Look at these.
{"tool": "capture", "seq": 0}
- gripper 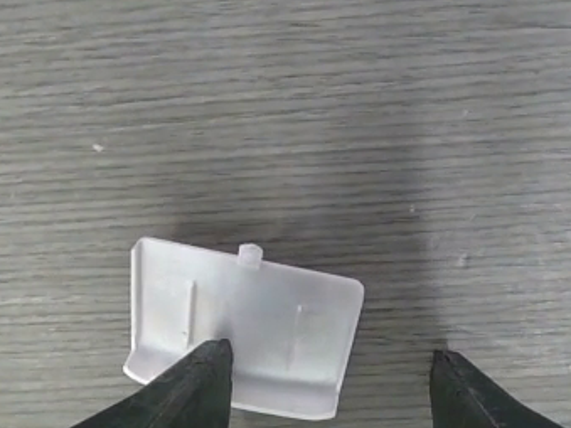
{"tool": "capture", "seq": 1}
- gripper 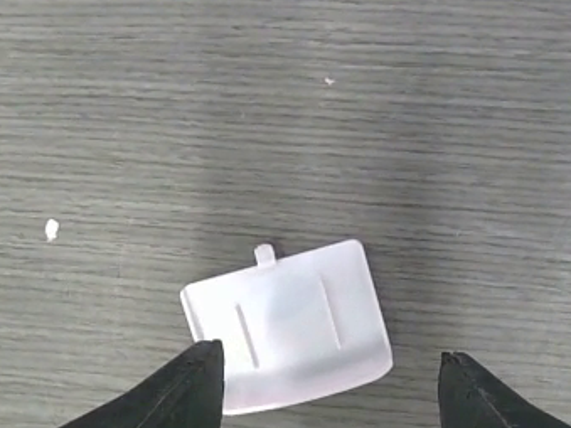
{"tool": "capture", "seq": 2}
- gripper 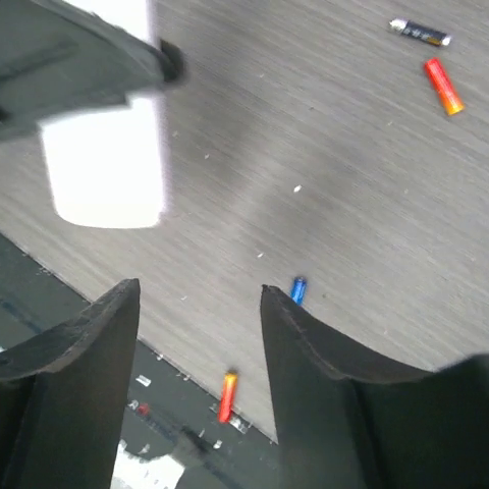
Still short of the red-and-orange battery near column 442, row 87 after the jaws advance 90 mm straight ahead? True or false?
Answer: True.
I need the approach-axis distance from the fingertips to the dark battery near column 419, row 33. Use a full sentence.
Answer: The fingertips would draw even with the dark battery near column 419, row 33 after a forward move of 217 mm.
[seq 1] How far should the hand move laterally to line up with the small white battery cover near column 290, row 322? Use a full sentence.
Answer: I need to move sideways to line up with the small white battery cover near column 290, row 322, and the move is 10 mm to the left.
